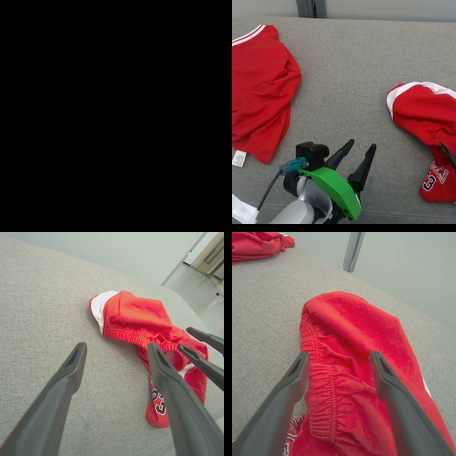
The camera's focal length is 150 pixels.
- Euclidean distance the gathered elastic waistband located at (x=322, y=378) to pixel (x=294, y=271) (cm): 28.2
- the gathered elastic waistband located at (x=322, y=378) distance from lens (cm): 13.2
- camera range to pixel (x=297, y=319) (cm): 22.6
